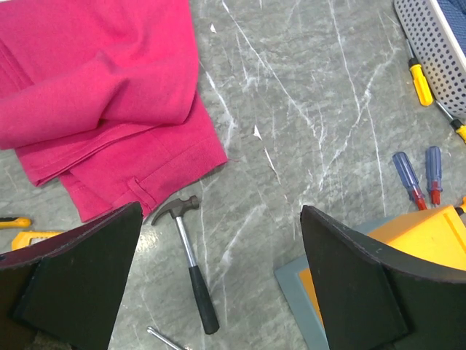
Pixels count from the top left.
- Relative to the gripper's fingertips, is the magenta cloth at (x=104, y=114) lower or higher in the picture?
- higher
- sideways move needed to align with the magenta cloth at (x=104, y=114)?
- left 0.148 m
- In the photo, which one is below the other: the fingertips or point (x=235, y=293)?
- point (x=235, y=293)
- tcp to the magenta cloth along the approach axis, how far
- ~0.187 m
